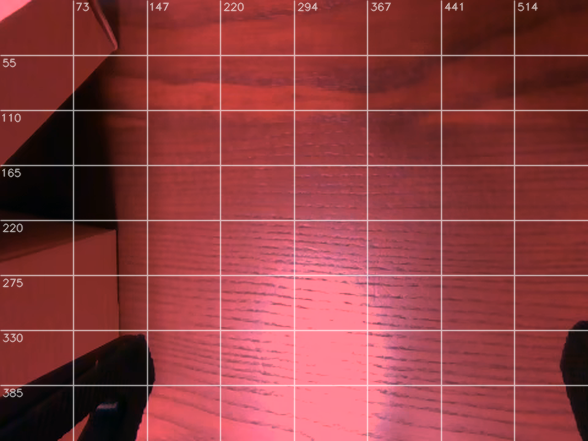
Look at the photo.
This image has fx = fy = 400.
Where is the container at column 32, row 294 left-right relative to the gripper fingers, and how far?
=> left by 0.142 metres
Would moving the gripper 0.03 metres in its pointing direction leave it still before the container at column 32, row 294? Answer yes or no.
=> yes
